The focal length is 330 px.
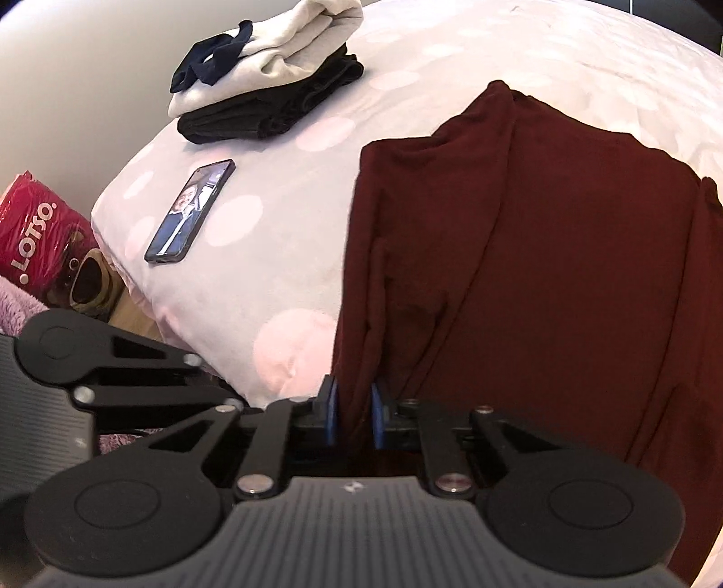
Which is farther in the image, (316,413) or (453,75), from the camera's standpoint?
(453,75)

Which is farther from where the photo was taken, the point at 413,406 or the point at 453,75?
the point at 453,75

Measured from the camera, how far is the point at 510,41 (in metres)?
0.435

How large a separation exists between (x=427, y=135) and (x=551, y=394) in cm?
27.5

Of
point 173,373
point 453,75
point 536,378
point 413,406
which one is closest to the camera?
point 413,406

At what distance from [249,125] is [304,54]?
11.8 centimetres

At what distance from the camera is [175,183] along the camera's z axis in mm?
433

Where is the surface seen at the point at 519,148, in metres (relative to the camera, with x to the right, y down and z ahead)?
(0.151, -0.144, 0.262)

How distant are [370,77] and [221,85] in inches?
8.82

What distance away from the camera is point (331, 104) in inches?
15.98

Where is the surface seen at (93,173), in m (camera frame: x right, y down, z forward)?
(-1.124, -0.562, 1.038)

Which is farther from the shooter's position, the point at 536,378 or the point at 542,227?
the point at 542,227

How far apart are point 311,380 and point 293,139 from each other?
12.08 inches

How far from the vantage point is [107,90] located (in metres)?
0.897

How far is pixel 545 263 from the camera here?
209 millimetres

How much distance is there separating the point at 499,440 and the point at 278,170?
36.1 cm

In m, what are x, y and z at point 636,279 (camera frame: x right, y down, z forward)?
(0.201, -0.018, 0.180)

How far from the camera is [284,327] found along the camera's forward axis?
248mm

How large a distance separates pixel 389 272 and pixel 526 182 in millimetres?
147

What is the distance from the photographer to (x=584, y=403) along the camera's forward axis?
160 millimetres

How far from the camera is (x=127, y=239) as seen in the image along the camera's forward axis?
0.405 metres

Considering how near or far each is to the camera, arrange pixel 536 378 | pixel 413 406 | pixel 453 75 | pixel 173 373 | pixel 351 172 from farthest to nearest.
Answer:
pixel 453 75 → pixel 351 172 → pixel 536 378 → pixel 173 373 → pixel 413 406

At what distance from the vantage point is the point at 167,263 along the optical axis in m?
0.337
